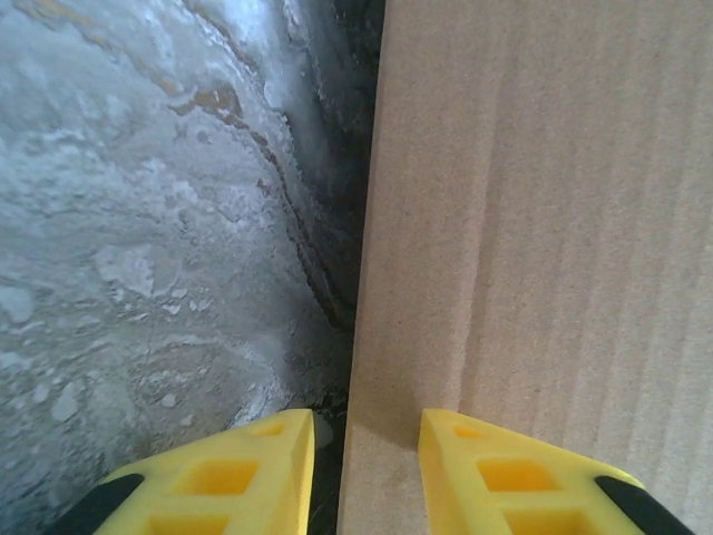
Tell me the distance from the viewpoint to pixel 564,349. [centimetres] Roughly is fine. approximately 10 cm
I want to know how far pixel 82,253 is from the camera. [centimetres] Roughly is fine. approximately 6 cm
Camera distance of pixel 202,360 (centimetres)? Roughly is fine. approximately 8 cm
How much further away from here is pixel 615,437 than pixel 173,159 (centimetres)? Roughly is fine. approximately 3 cm
What's the camera depth reading for pixel 552,61 (centimetres)? Roughly is fine. approximately 9 cm
Along the viewing direction, how far away is pixel 501,472 (centimetres)? Roughly is fine. approximately 7 cm
dist pixel 615,437 to pixel 564,349 (centimetres)? Roughly is fine. approximately 3 cm
